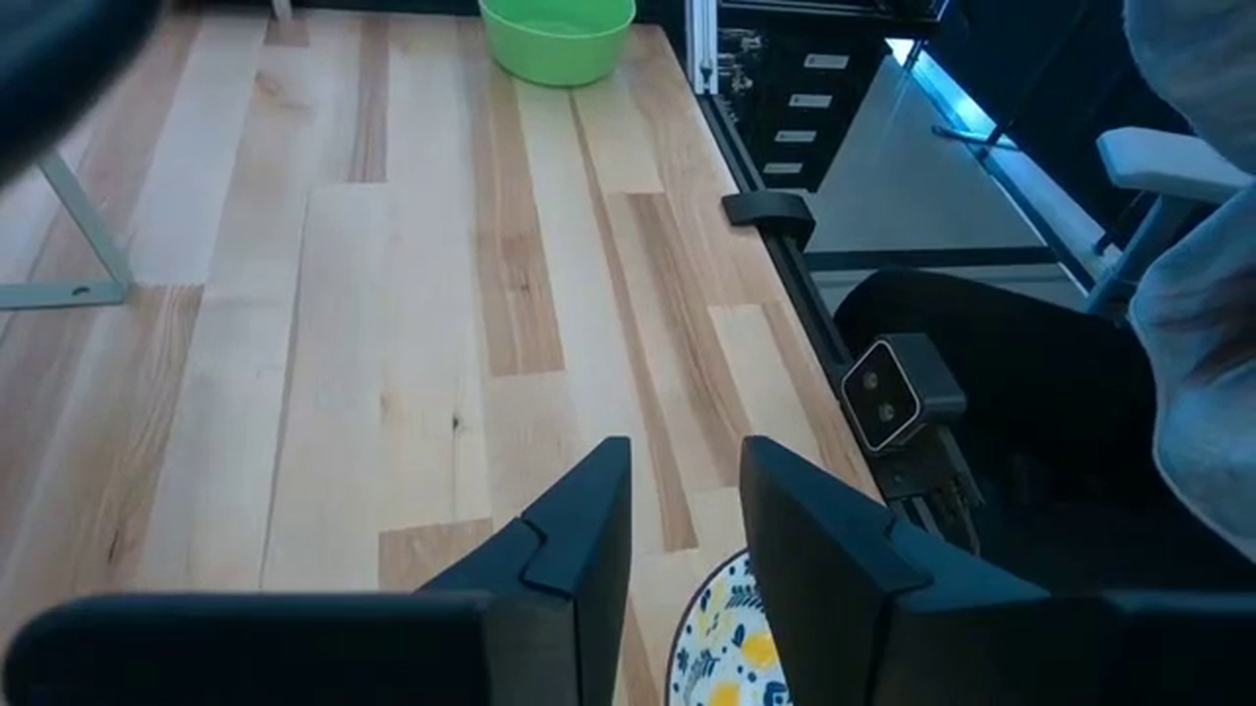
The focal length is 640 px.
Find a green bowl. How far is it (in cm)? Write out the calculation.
Position in the image: (556, 38)
Endpoints: (489, 43), (623, 43)
Size in the image = 623 - 489 = 134 px
True size: about 9.9 cm
Depth = focal length * true size / size in the image = 640 * 9.9 / 134 = 47.3 cm
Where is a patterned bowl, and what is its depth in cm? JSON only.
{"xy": [727, 673], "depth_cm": 23.2}
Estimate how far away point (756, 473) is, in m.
0.095
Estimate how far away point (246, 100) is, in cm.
41.9
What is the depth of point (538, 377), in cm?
32.2
